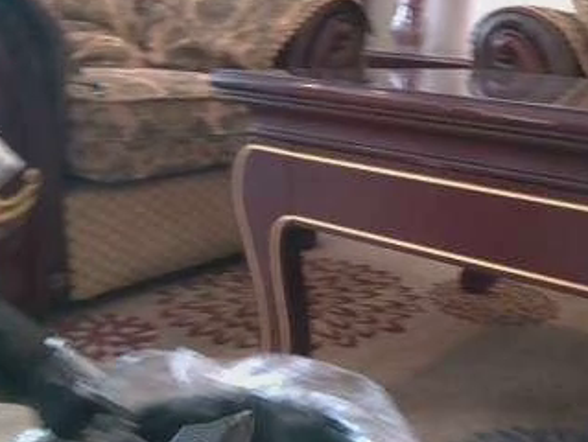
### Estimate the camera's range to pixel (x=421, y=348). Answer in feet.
4.4

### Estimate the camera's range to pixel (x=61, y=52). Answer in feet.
4.2

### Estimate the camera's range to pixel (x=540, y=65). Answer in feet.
6.3

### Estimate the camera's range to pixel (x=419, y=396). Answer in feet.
3.9

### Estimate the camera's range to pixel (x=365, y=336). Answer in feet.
4.6

